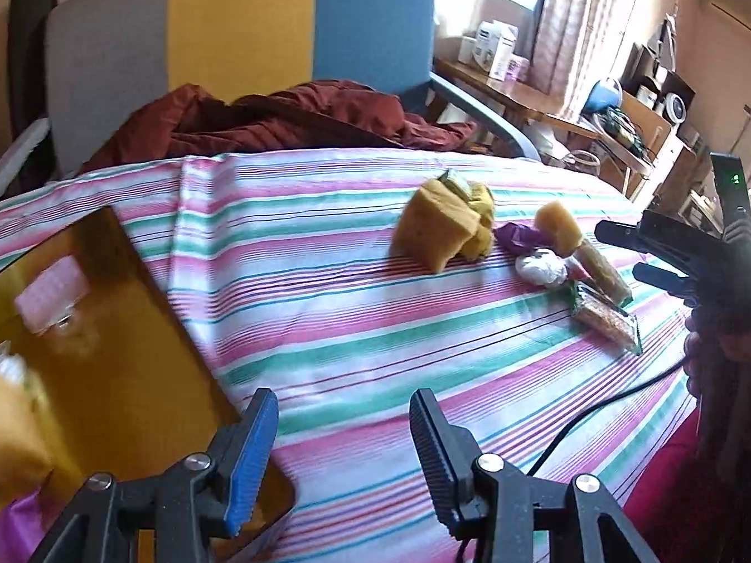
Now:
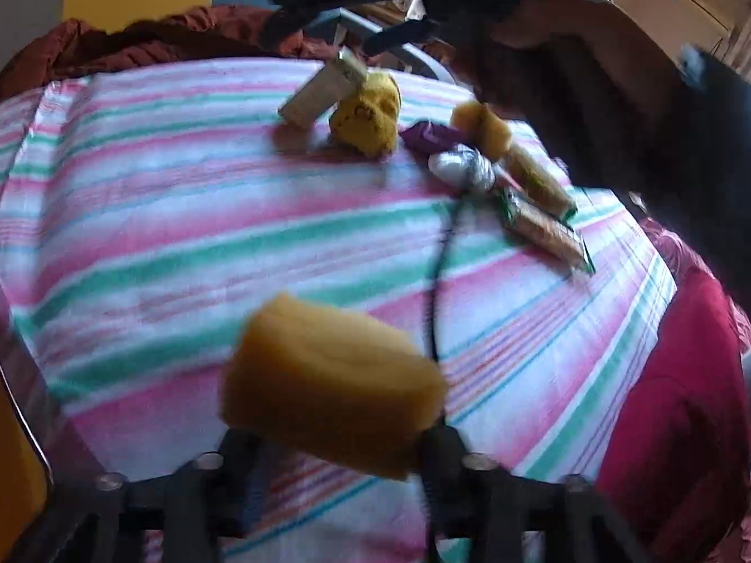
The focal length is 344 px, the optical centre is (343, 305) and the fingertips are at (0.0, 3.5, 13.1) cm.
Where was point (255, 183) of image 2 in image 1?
[388, 286]
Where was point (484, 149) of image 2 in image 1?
[560, 248]
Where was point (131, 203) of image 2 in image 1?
[297, 297]
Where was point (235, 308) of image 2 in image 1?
[381, 386]
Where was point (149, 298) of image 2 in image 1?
[322, 377]
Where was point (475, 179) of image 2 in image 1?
[550, 279]
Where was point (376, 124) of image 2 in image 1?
[477, 236]
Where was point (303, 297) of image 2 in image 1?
[424, 381]
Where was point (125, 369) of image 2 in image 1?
[308, 422]
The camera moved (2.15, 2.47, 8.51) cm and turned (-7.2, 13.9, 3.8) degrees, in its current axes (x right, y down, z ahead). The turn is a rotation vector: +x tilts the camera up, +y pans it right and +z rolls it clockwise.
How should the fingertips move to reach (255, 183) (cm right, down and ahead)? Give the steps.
Match in image 1: (388, 286)
Lens distortion: too large to triangulate
Depth ≈ 20.2 cm
Right of the camera ≈ -5.5 cm
Down from the camera ≈ -7.7 cm
From the fingertips = (right, down, depth) - fingertips = (-5.5, -7.7, 20.2) - (0.0, 3.5, 13.1) = (-5.5, -11.2, 7.1) cm
Between the fingers? no
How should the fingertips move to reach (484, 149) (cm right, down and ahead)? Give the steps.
Match in image 1: (560, 248)
Lens distortion: too large to triangulate
Depth ≈ 27.7 cm
Right of the camera ≈ 13.2 cm
Down from the camera ≈ -14.6 cm
From the fingertips = (right, down, depth) - fingertips = (13.2, -14.6, 27.7) - (0.0, 3.5, 13.1) = (13.2, -18.1, 14.6) cm
Between the fingers? no
